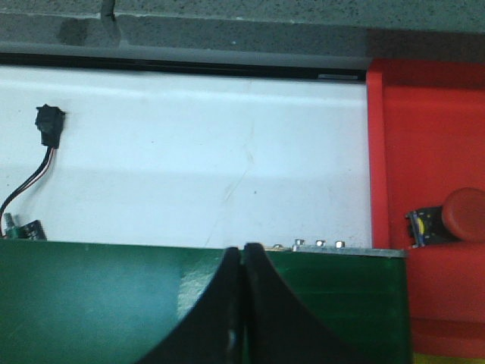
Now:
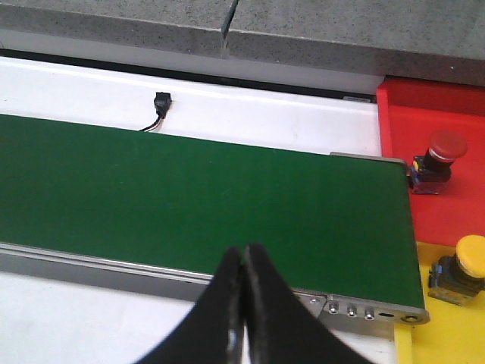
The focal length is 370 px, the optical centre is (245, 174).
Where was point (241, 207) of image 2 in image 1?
out of view
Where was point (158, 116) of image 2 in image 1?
[47, 148]
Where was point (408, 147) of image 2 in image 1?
[409, 163]
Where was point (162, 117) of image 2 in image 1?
[54, 147]
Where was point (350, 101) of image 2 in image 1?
[328, 82]
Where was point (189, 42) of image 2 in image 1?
[59, 32]
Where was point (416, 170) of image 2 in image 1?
[420, 232]
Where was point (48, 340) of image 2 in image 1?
out of view
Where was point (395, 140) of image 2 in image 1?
[391, 153]
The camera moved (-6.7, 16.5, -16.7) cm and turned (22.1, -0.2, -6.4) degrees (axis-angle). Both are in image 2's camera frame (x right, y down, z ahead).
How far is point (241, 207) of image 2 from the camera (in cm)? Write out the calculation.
Match in image 1: out of view, so can't triangulate
Depth: about 34.0 cm
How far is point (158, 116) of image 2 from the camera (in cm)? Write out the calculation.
Match in image 1: (47, 148)
Lens distortion: small
With the camera's turn undone = (47, 148) rotated by (-22.1, 0.2, 6.4) degrees = (37, 271)
Parallax in y = 271 - 116 = 155 px
Pixels from centre = 271 - 174 = 97 px
Depth = (focal length * move down - pixels from centre * move ahead) / parallax = (370 * 16.5 - 97 * (-16.7)) / 155 = (6105 - (-1619.9)) / 155 = 7724.9 / 155 = 49.8 cm
